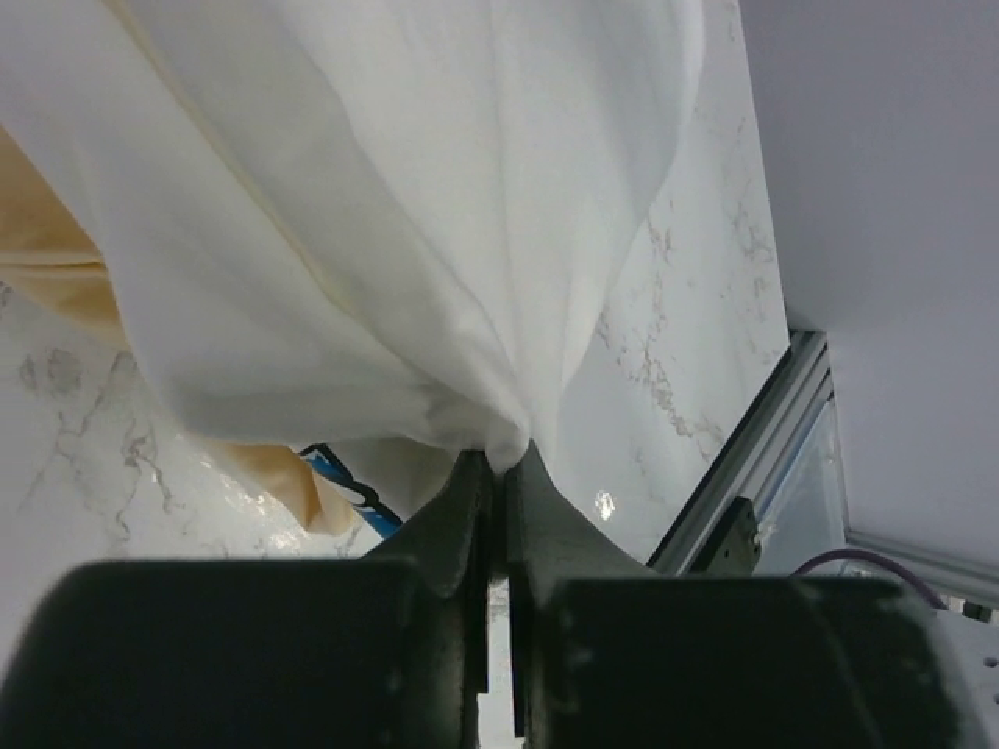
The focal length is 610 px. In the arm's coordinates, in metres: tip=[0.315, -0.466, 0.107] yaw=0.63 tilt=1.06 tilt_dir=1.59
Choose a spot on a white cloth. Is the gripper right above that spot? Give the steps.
White cloth: at (230, 172)
Going straight down, the gripper lands at: (316, 415)
Error right in the image ≈ -0.051 m
Error up in the image ≈ 0.064 m
Image right, in the arm's axes = (cos(yaw), sin(yaw)) = (cos(0.63), sin(0.63)) = (0.808, 0.589)
Image up, in the arm's axes = (-sin(yaw), cos(yaw)) = (-0.589, 0.808)
Move = error right × image right + error up × image up = -0.051 × (0.808, 0.589) + 0.064 × (-0.589, 0.808) = (-0.079, 0.022) m
Goal = tip + move = (0.315, -0.466) + (-0.079, 0.022) = (0.236, -0.444) m
Distance to move = √((-0.079)² + 0.022²) = 0.082 m
Lined up (within 0.02 m)? 0.082 ≥ 0.02, so no
